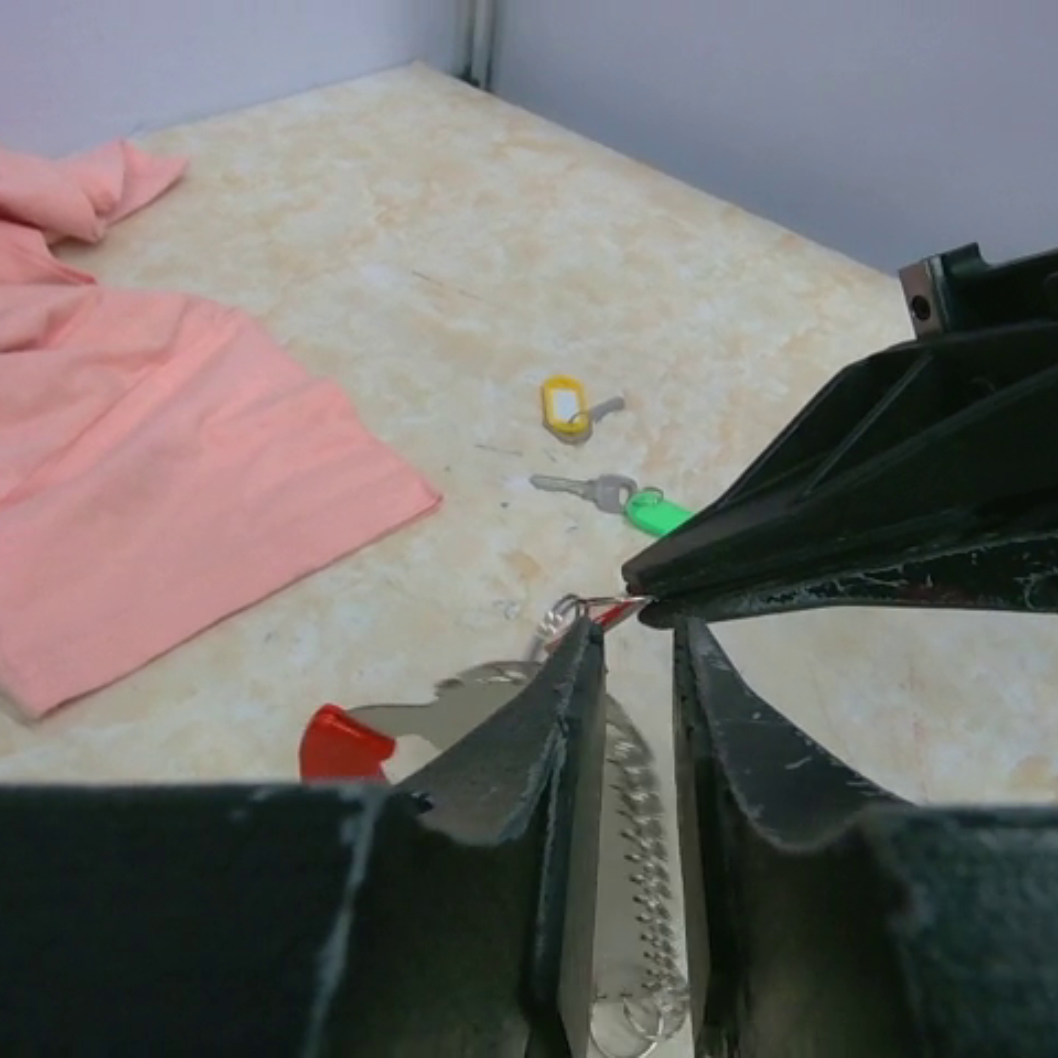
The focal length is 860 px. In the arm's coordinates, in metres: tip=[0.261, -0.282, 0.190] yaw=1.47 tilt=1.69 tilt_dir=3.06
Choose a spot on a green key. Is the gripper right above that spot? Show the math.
Green key: pixel (651, 512)
Spot straight below the gripper: (552, 993)
Error right in the picture ≈ 0.029 m
Error up in the picture ≈ 0.217 m
Picture right, in the arm's axes = (cos(yaw), sin(yaw)) = (cos(1.47), sin(1.47)) = (0.101, 0.995)
Picture up, in the arm's axes = (-sin(yaw), cos(yaw)) = (-0.995, 0.101)
Move = error right × picture right + error up × picture up = 0.029 × (0.101, 0.995) + 0.217 × (-0.995, 0.101) = (-0.213, 0.051) m
Goal = tip + move = (0.261, -0.282) + (-0.213, 0.051) = (0.048, -0.231) m
Length of the move = √((-0.213)² + 0.051²) = 0.219 m
Lined up (within 0.02 m)? 0.219 ≥ 0.02, so no
